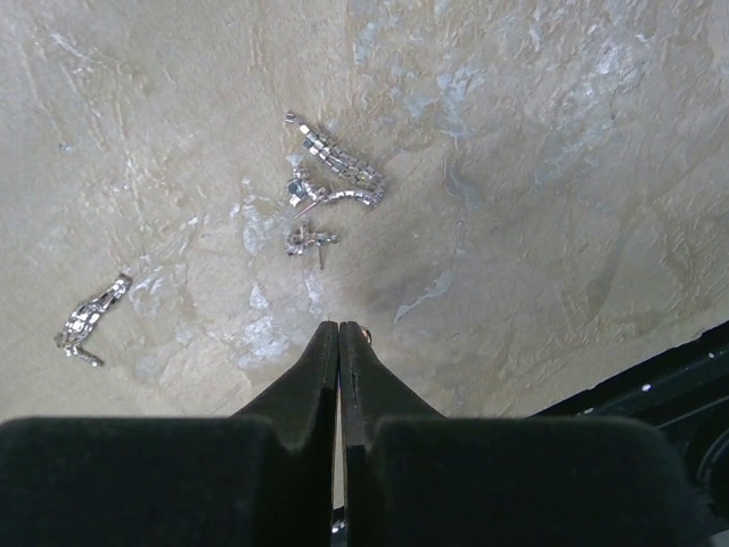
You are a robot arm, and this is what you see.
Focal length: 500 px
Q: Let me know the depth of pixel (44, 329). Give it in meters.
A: 0.175 m.
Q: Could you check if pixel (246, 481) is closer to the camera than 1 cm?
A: No.
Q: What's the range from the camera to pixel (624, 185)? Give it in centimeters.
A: 15.6 cm.
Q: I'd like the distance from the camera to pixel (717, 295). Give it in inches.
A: 6.8 in.
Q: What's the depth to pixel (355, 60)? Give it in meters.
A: 0.139 m.
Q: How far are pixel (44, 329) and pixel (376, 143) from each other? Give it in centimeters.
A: 13.7 cm.
